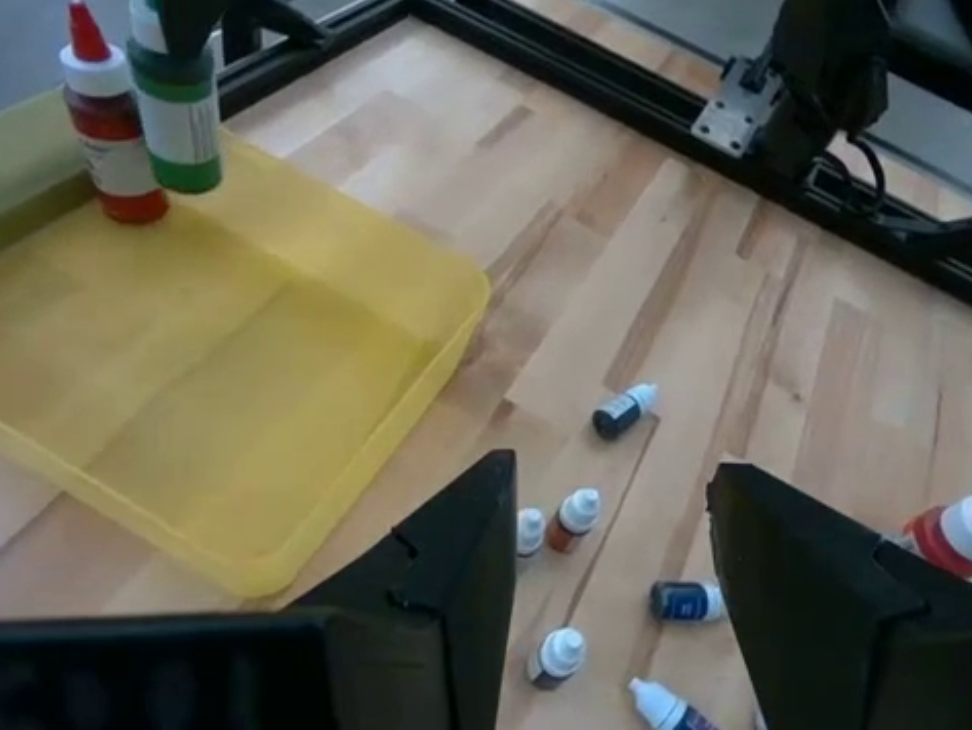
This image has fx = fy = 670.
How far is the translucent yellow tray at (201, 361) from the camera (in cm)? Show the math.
True size: about 19.3 cm
Opposite edges: (94, 507), (295, 171)
Apparent size = sqrt((295 - 94)^2 + (507 - 171)^2) = 392 px
Depth = focal length * true size / apparent size = 670 * 19.3 / 392 = 33.0 cm
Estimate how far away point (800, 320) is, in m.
0.50
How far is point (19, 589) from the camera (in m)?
0.27
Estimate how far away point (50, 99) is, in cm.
34.3
